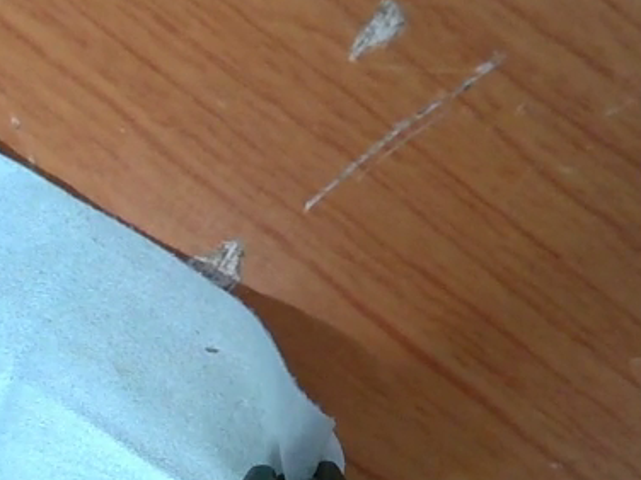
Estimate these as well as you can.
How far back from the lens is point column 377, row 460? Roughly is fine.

4in or so.

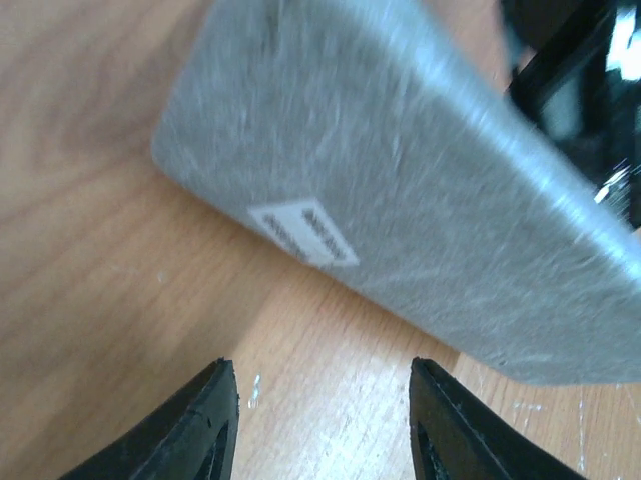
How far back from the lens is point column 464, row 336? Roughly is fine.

5in or so.

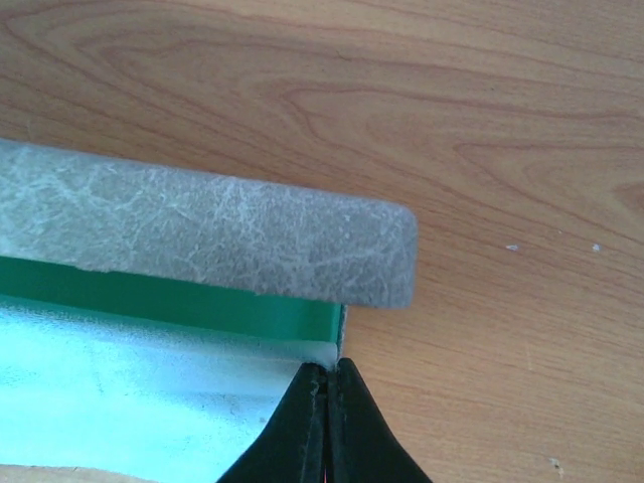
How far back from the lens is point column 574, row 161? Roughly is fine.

6in or so.

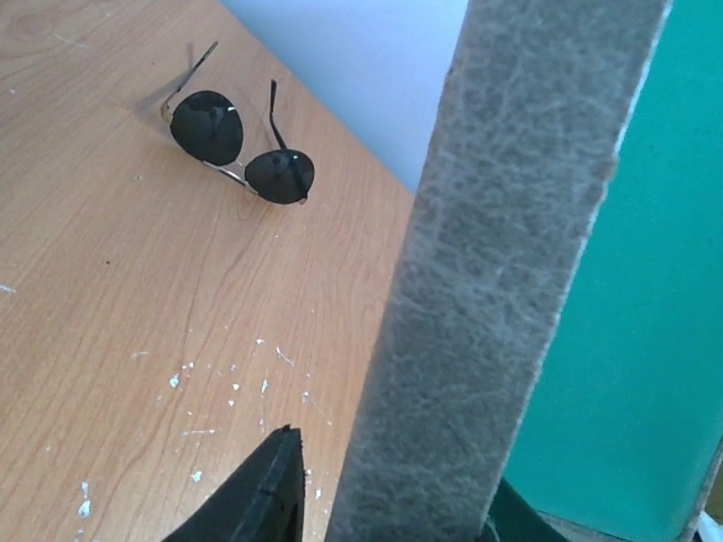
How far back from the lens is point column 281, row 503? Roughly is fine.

3in or so.

